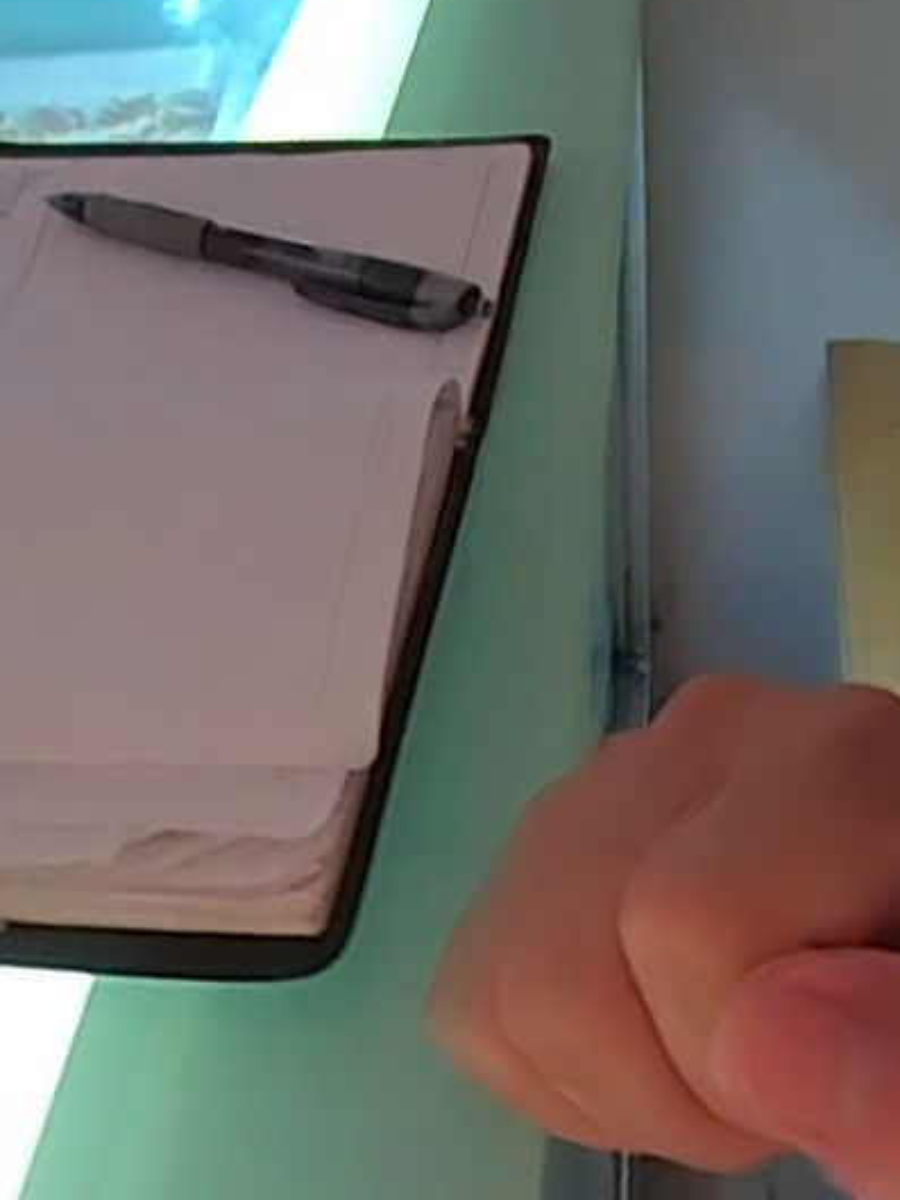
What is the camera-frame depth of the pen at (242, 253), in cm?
34.7
